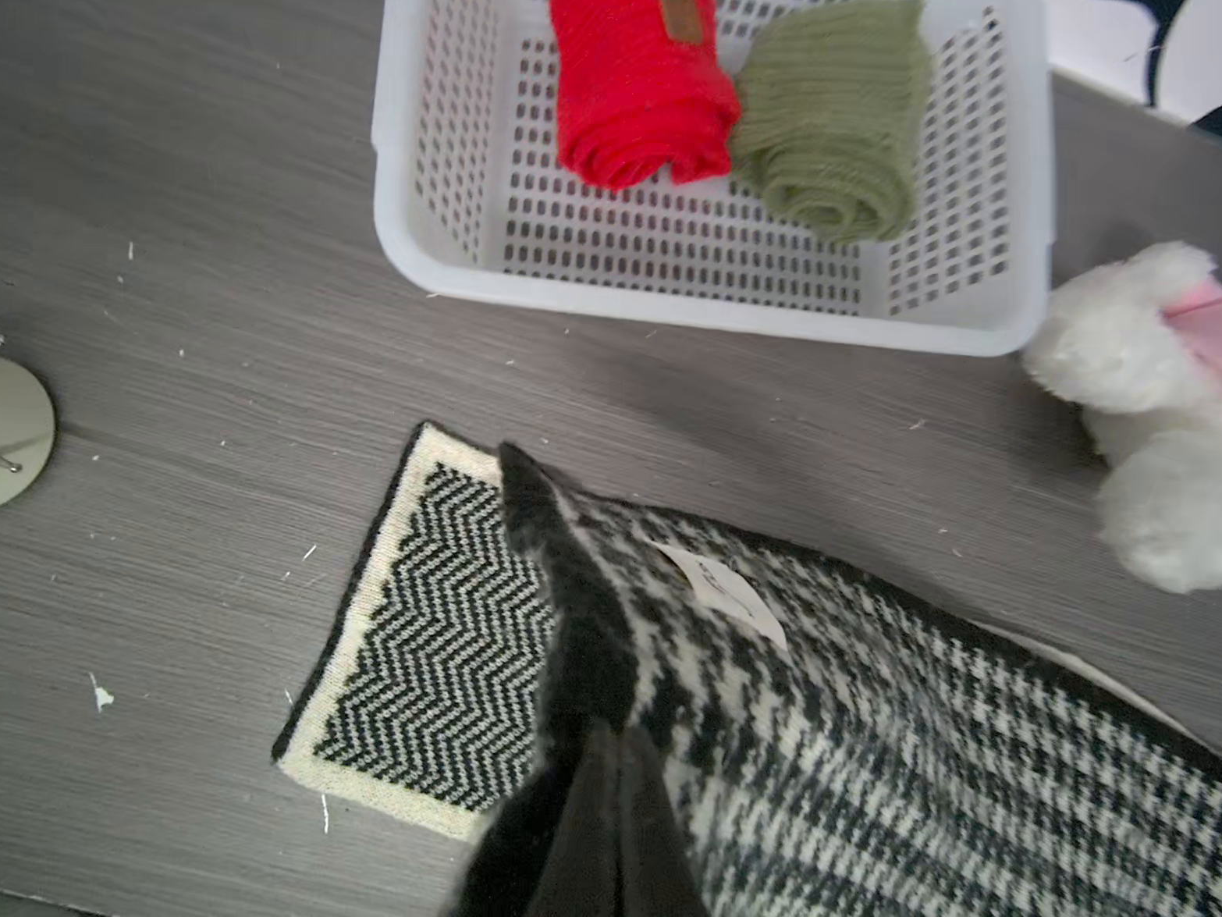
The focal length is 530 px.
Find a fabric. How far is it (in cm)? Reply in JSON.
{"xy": [649, 105], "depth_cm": 28.1}
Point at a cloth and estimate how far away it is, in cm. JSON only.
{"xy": [1060, 827], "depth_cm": 34.6}
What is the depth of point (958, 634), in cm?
34.8
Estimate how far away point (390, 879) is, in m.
0.301
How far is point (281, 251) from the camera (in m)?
0.327
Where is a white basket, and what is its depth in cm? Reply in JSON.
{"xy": [493, 229], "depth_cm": 32.7}
